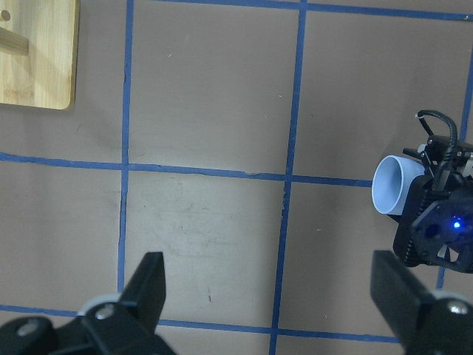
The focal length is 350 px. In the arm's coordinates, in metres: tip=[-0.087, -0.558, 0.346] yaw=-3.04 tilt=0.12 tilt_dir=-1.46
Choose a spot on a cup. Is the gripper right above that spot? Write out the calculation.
Cup: pixel (395, 174)
Spot straight below the gripper: (256, 181)
Offset right in the image ≈ 0.188 m
Offset up in the image ≈ 0.010 m
Image right, in the arm's axes = (cos(yaw), sin(yaw)) = (cos(-3.04), sin(-3.04)) = (-0.995, -0.101)
Image up, in the arm's axes = (-sin(yaw), cos(yaw)) = (0.101, -0.995)
Move = offset right × image right + offset up × image up = 0.188 × (-0.995, -0.101) + 0.010 × (0.101, -0.995) = (-0.186, -0.029) m
Goal = tip + move = (-0.087, -0.558) + (-0.186, -0.029) = (-0.273, -0.587) m
Distance to move = √((-0.186)² + (-0.029)²) = 0.188 m
Lined up (within 0.02 m)? 0.188 ≥ 0.02, so no
